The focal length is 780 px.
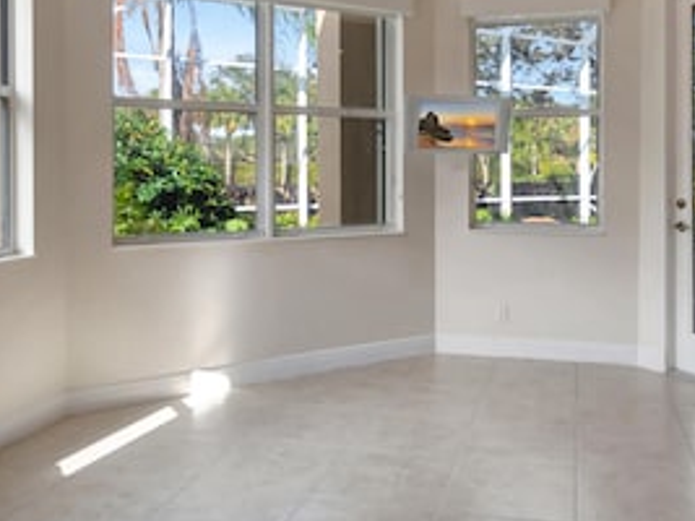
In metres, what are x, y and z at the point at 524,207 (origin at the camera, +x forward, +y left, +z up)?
(4.95, -1.15, 0.36)

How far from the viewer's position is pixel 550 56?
187 inches

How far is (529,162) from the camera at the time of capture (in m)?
4.90

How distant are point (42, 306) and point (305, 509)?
1.69 meters

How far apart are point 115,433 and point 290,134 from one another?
1.87 meters

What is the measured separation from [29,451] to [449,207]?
8.80 feet

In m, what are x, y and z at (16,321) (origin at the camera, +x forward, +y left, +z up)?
(3.73, 1.47, -0.25)

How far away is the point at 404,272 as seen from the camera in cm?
500

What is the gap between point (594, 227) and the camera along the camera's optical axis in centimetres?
481

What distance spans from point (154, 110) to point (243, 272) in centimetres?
102

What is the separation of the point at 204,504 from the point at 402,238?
228cm

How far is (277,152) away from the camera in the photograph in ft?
15.1

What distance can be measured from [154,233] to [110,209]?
311 mm

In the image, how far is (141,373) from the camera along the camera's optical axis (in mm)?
4292

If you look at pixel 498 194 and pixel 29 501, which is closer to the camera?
pixel 29 501

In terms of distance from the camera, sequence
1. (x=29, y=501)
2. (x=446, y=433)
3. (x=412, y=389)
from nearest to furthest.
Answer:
(x=29, y=501) < (x=446, y=433) < (x=412, y=389)

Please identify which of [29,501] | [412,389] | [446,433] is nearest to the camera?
[29,501]

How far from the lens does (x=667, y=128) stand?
14.5ft

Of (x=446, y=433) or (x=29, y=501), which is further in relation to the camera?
(x=446, y=433)

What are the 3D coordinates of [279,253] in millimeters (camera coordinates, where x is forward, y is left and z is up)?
(4603, 378, 60)

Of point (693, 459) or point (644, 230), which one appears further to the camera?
point (644, 230)

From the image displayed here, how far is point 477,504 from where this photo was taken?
3039mm

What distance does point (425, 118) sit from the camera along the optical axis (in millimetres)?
4698
